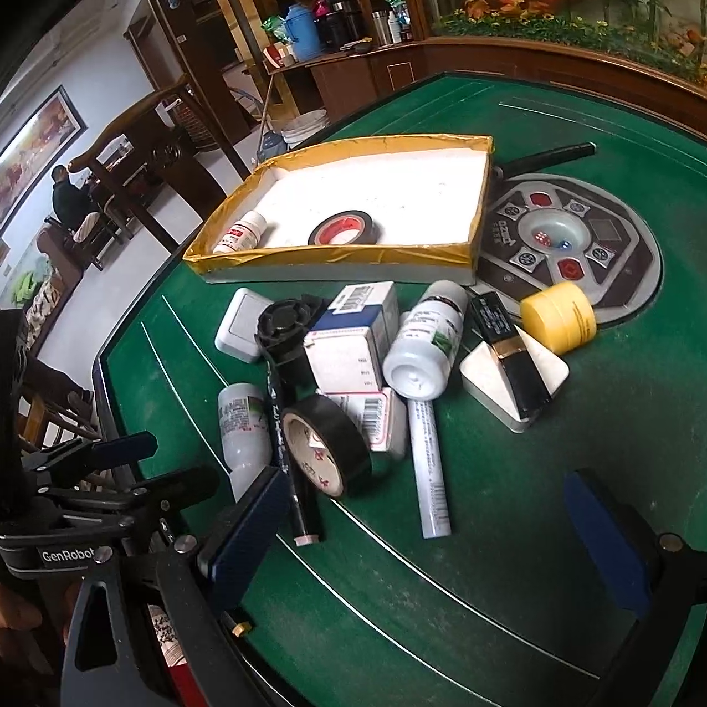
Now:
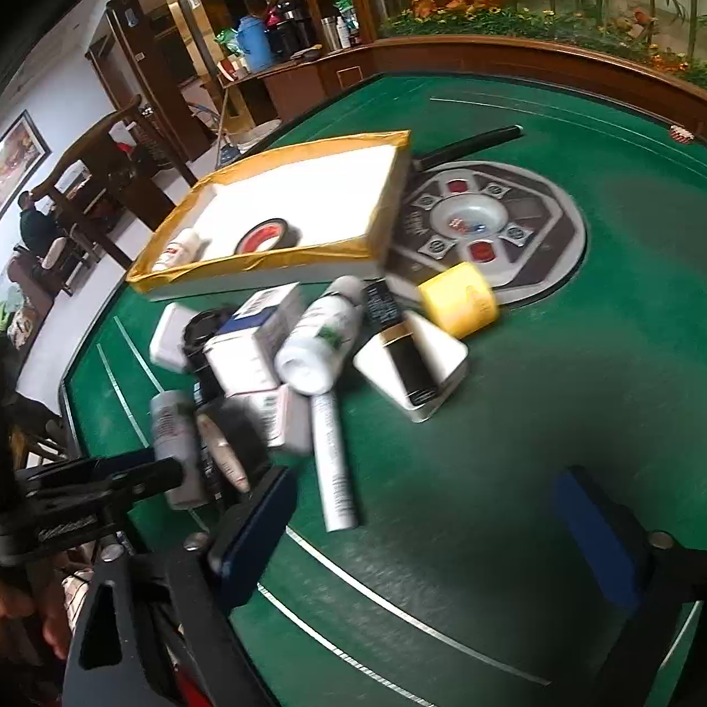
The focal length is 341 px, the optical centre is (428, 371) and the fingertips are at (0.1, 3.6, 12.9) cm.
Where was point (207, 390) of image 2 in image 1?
[287, 385]
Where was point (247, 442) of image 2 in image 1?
[349, 446]
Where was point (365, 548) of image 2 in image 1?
[456, 554]
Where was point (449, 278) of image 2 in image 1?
[554, 294]
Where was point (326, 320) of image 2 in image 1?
[438, 326]
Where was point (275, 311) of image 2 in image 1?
[380, 311]
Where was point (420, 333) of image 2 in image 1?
[526, 348]
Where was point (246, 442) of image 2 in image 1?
[347, 445]
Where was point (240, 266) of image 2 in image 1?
[324, 257]
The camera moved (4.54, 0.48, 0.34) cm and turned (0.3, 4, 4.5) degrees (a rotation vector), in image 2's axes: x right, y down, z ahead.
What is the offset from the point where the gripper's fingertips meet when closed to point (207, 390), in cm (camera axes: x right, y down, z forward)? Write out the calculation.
Match in image 1: (287, 385)
Lens distortion: too large to triangulate
Depth ~ 19.7 cm
Right of the camera ~ -15.0 cm
Down from the camera ~ 1.3 cm
Offset = (right, down, depth) - fingertips = (-15.0, 1.3, 19.7) - (0.1, 3.6, 12.9) = (-15.1, -2.3, 6.8) cm
Between the fingers? no
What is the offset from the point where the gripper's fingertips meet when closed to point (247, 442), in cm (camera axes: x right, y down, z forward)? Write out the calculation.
Match in image 1: (349, 446)
Lens distortion: too large to triangulate
Depth ~ 15.1 cm
Right of the camera ~ -9.0 cm
Down from the camera ~ 3.6 cm
Offset = (right, down, depth) - fingertips = (-9.0, 3.6, 15.1) - (0.1, 3.6, 12.9) = (-9.1, 0.0, 2.2) cm
Between the fingers? no
